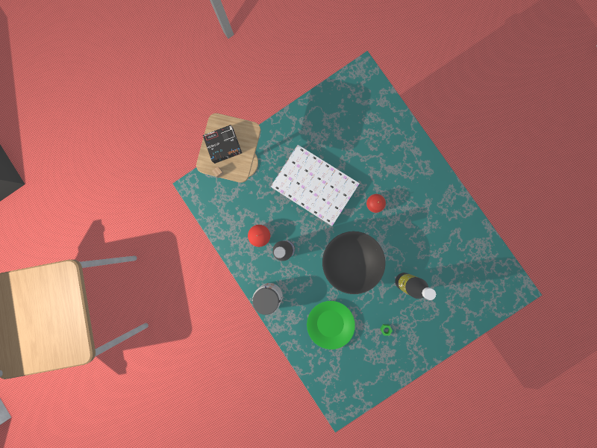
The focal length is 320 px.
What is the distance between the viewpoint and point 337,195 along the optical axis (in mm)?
1046

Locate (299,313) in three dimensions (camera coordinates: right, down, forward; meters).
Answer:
(0.004, 0.301, 1.065)

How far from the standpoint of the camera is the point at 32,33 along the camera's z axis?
1.850 meters

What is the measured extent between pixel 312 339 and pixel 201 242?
3.190ft

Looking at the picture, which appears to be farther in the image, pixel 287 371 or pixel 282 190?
pixel 287 371

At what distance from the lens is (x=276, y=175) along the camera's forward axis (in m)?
1.087

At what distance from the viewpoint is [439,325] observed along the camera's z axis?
3.429 ft

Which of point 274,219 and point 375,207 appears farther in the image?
point 274,219

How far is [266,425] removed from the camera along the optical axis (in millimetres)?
1709

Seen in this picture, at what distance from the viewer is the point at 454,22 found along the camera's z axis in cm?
175.2

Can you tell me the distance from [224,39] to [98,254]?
142.0cm

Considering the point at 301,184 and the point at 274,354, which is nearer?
the point at 301,184

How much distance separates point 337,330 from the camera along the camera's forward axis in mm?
1054

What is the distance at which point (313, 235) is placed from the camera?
3.521 ft

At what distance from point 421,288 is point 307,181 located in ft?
1.582

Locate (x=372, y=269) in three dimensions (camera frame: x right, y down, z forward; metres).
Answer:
(0.243, 0.150, 1.032)

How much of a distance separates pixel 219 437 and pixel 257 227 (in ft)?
4.524
